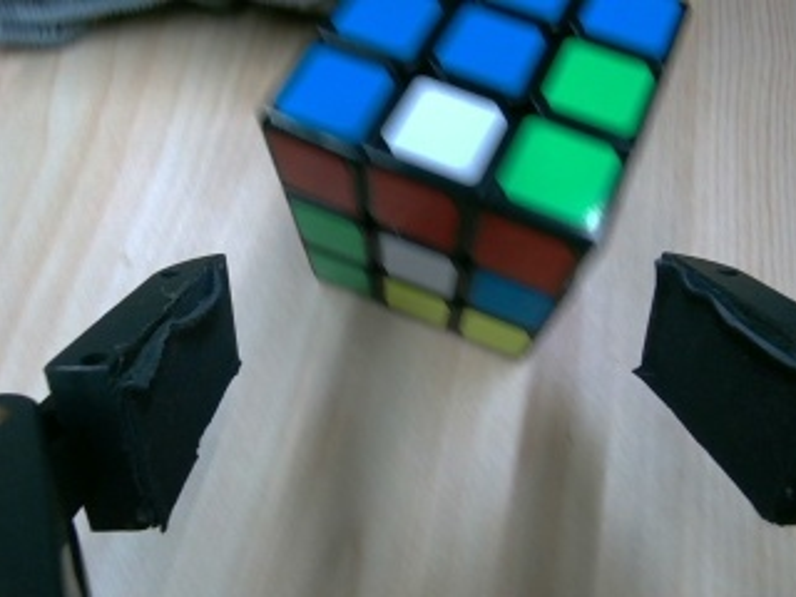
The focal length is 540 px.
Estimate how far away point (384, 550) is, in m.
0.111
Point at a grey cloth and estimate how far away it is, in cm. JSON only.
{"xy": [50, 23], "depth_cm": 15.8}
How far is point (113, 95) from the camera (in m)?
0.158
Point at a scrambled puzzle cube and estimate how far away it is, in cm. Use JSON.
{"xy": [453, 118], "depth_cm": 8.3}
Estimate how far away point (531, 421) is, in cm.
12.2
